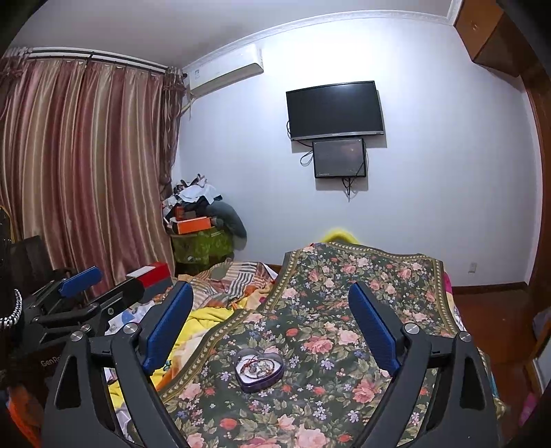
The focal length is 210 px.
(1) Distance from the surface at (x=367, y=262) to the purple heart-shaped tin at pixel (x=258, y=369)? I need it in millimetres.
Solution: 699 mm
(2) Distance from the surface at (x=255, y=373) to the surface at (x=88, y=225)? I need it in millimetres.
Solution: 1702 mm
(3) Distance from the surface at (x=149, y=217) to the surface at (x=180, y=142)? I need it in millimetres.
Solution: 998 mm
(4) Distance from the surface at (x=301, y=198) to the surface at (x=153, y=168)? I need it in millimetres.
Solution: 1440 mm
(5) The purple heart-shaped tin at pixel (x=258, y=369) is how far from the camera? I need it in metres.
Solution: 0.353 m
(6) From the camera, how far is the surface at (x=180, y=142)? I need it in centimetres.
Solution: 218.0 cm
